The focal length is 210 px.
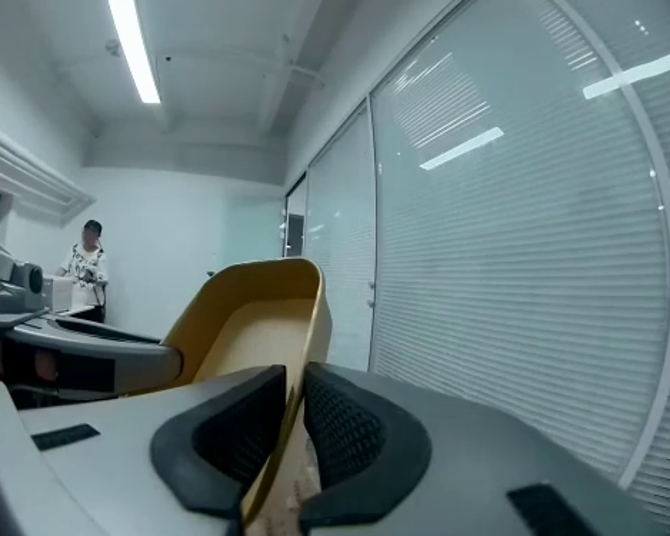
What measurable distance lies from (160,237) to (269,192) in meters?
1.55

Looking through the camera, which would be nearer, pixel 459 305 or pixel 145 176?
pixel 459 305

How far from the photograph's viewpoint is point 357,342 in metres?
1.16

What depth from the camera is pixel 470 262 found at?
65.9cm

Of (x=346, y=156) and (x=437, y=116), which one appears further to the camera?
(x=346, y=156)

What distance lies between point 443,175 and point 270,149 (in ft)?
9.12

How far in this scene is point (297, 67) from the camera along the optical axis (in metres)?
1.45

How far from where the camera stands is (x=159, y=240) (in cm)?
208.4

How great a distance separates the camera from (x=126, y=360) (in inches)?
3.22

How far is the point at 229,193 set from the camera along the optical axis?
249.6cm

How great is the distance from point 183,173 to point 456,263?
302.9 cm

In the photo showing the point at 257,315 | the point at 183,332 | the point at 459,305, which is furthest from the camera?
the point at 459,305

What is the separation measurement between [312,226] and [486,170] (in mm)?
1452

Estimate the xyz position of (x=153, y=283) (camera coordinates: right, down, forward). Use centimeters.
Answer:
(-217.0, 22.3, 205.4)

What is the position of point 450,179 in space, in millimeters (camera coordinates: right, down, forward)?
(426, -310, 720)

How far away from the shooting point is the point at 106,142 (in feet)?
5.32

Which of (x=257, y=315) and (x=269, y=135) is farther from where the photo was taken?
(x=269, y=135)

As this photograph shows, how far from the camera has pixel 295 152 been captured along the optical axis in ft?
8.11

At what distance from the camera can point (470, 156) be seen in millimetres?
640

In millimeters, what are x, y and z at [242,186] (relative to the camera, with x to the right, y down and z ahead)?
(-1215, -1092, 2575)

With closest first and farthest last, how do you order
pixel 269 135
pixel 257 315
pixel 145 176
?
pixel 257 315, pixel 145 176, pixel 269 135

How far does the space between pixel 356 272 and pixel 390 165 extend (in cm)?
59.8

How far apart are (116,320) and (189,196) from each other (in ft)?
6.10
